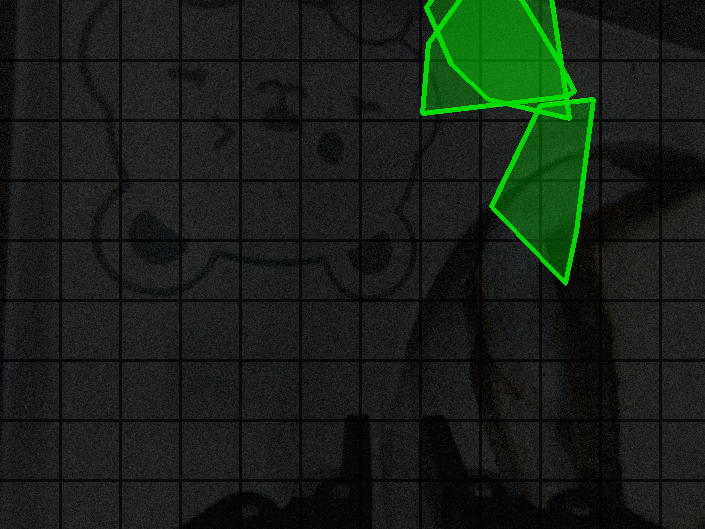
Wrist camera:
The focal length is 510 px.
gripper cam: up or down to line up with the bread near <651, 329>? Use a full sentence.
In the gripper's camera frame, the direction toward the bread near <651, 329> is up.
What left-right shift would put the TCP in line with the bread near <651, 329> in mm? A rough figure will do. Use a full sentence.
To line the gripper up with the bread near <651, 329>, it needs to move 77 millimeters to the right.
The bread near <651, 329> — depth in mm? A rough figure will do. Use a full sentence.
Looking through the camera, the bread near <651, 329> is about 153 millimeters away.
